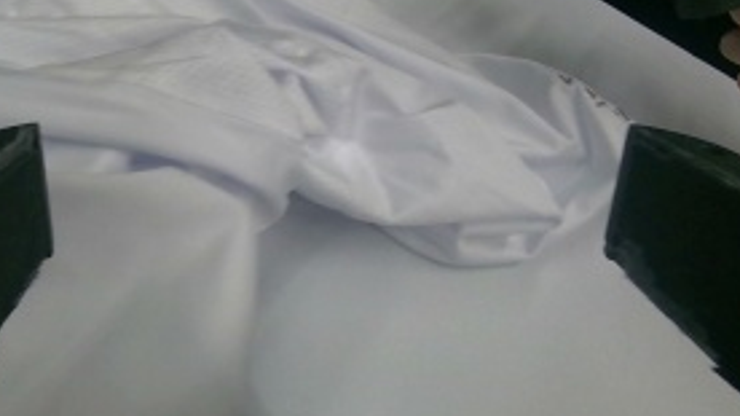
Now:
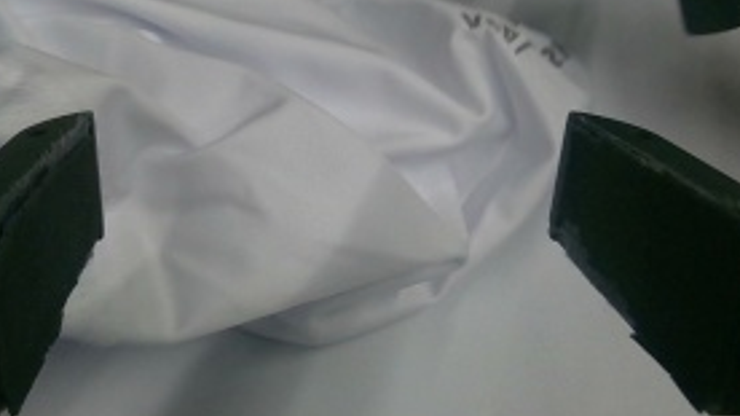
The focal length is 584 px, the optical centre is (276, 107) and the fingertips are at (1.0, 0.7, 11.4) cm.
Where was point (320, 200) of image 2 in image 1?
[480, 162]
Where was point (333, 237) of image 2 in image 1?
[488, 184]
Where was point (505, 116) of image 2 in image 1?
[584, 147]
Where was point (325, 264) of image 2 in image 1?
[483, 197]
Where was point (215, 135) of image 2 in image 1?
[414, 110]
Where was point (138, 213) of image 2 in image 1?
[361, 149]
